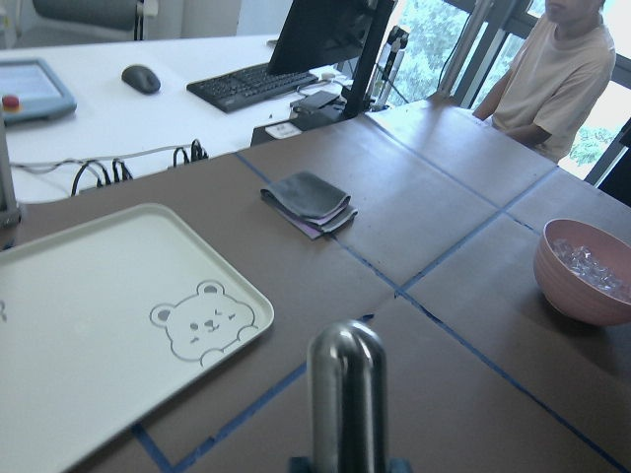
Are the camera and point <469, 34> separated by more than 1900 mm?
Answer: No
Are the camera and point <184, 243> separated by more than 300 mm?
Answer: Yes
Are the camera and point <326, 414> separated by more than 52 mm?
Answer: Yes
